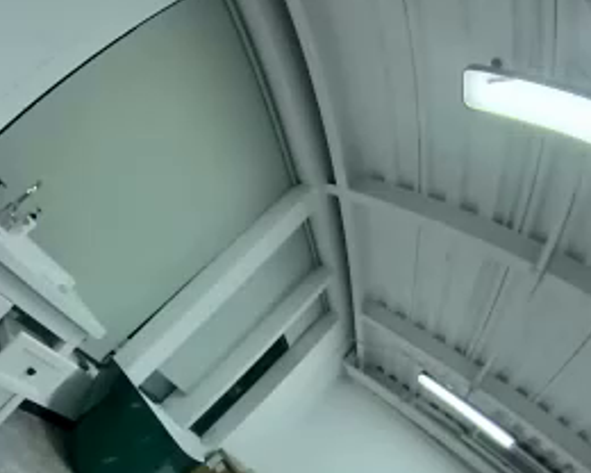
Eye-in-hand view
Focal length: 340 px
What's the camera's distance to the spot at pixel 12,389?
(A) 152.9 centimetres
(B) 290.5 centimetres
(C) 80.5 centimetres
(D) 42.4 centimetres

C

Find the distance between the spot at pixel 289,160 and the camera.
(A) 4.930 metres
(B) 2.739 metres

B

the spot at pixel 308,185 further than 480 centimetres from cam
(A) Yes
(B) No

B

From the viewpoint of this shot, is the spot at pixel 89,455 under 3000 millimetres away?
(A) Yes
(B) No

A

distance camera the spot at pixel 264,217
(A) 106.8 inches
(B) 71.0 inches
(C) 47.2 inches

A

